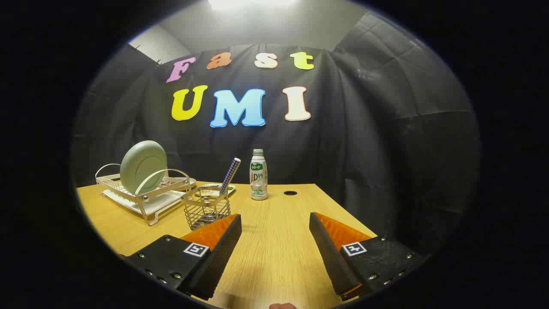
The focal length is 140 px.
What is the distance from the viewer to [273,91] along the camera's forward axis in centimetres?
79.7

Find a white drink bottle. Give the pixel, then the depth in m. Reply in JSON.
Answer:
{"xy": [258, 174], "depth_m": 0.462}

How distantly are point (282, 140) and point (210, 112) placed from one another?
49.5 centimetres

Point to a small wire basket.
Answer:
(206,208)

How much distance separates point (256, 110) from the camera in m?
0.790

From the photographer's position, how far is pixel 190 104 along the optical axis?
0.744m

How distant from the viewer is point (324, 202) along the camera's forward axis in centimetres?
41.6

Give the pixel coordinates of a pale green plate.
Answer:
[143, 166]

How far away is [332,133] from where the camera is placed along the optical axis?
0.809m

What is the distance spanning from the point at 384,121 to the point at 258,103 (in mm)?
725

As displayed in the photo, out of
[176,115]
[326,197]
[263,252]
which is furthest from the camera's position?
[176,115]

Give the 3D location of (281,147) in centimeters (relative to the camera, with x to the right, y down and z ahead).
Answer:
(1.7, -8.4, 80.7)

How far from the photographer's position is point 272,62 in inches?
31.20

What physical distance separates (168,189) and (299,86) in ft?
3.108

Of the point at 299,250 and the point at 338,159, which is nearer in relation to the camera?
the point at 299,250

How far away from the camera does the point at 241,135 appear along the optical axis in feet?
2.581

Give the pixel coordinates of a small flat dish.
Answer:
[216, 189]

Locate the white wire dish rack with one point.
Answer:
(148, 201)

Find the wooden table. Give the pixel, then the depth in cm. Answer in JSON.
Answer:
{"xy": [274, 253], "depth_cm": 18.3}

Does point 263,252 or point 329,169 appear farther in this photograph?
point 329,169

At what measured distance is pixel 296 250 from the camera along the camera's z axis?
18.9 cm

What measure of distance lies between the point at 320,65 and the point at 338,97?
0.355 m

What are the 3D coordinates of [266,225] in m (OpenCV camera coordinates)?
(-0.026, 0.171, 0.285)
